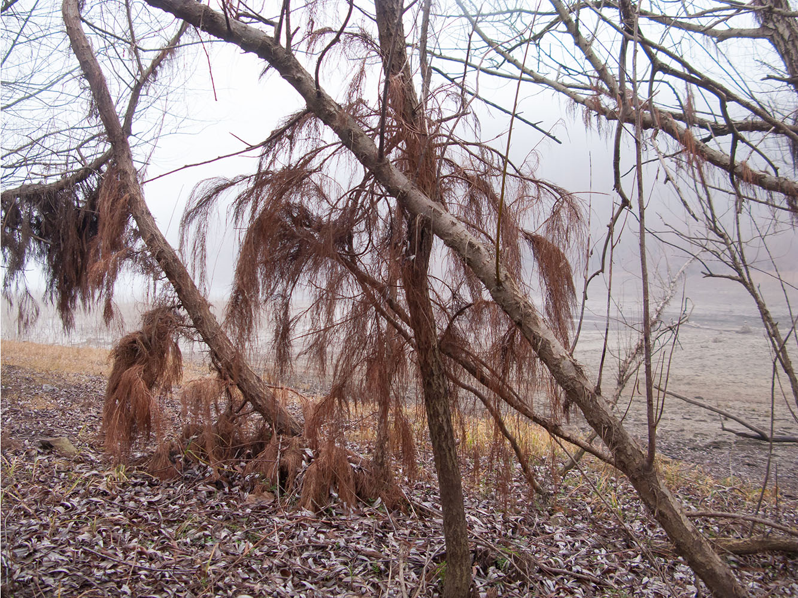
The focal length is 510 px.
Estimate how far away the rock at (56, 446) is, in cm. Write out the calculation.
Opposite edges: (39, 439), (76, 452)
Real span ~ 22.9 cm
Span in pixels = sqrt((76 - 39)**2 + (452 - 439)**2) = 39 px
Depth = focal length * real span / span in pixels = 510 * 22.9 / 39 = 299.5 cm
